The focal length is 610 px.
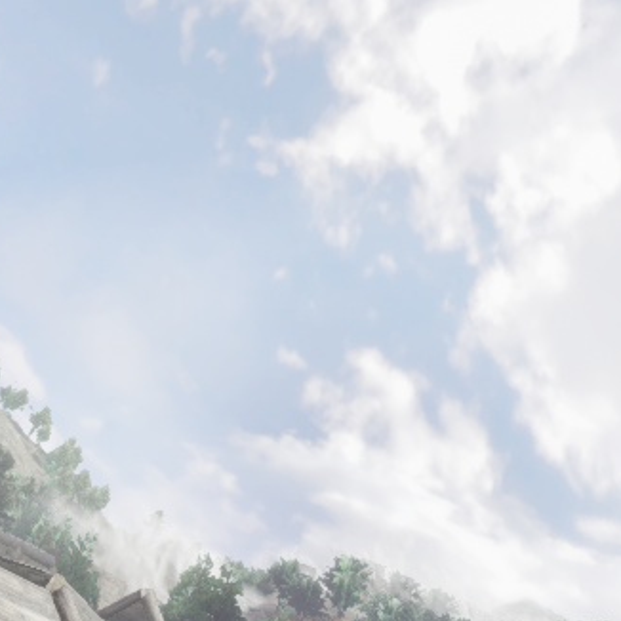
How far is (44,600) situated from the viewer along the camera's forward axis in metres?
9.43

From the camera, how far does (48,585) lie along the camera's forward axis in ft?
32.6

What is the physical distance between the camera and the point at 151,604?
66.7 feet

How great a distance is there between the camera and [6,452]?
7920 centimetres
